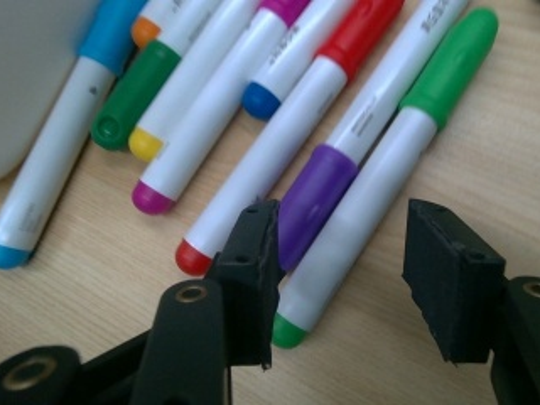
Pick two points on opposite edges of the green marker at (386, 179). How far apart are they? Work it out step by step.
True span ≈ 1.5 cm
Endpoints: (364, 165), (400, 188)
Span in pixels = sqrt((400 - 364)^2 + (188 - 165)^2) = 43 px
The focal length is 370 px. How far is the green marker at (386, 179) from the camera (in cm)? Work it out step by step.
Distance from the camera = focal length * true span / span in pixels = 370 * 1.5 / 43 = 12.9 cm
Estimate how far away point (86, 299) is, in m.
0.141
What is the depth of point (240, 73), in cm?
13.9
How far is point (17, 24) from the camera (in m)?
0.128
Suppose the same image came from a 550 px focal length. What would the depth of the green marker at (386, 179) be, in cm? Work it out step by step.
Distance from the camera = focal length * true span / span in pixels = 550 * 1.5 / 43 = 19.2 cm
